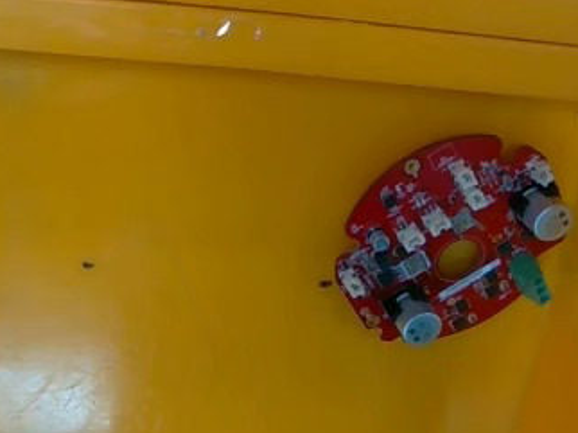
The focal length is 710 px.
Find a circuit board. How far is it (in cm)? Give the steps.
Location: (458, 229)
Opposite edges: (338, 277), (559, 196)
Size in pixels = √((559 - 338)² + (277 - 196)²) = 235 px
Physical size ≈ 8.7 cm
Depth = focal length × physical size / size in pixels = 710 × 8.7 / 235 = 26.3 cm
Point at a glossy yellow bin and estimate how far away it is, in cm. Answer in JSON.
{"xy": [113, 17], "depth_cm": 18.0}
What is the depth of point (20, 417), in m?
0.297
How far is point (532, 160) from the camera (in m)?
0.262
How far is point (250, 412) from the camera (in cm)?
30.5
